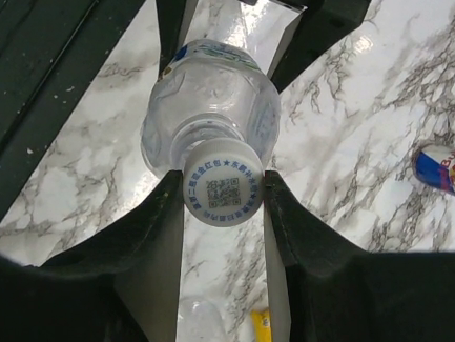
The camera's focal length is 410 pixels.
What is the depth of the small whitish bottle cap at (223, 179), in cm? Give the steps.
True size ≈ 3.2 cm
Edges: (223, 138), (223, 226)
Size in pixels = 226 − 138 = 88 px
Distance = focal length × true size / size in pixels = 410 × 3.2 / 88 = 14.9 cm
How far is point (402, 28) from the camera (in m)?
0.475
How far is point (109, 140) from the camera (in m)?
0.409
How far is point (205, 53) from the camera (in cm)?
20.2
